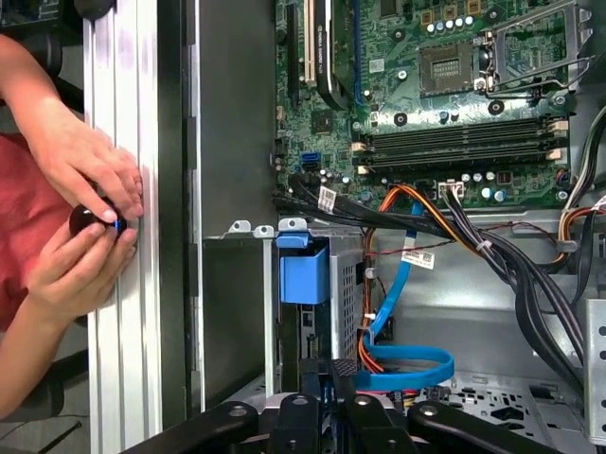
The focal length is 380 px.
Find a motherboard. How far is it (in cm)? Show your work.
Pixel: (396, 94)
Edge pixels: (277, 104), (569, 104)
Size in pixels = 569 − 277 = 292 px
Physical size ≈ 24.5 cm
Distance = focal length × physical size / size in pixels = 380 × 24.5 / 292 = 31.9 cm
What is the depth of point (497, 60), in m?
0.294
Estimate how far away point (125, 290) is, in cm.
47.3
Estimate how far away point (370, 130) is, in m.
0.339
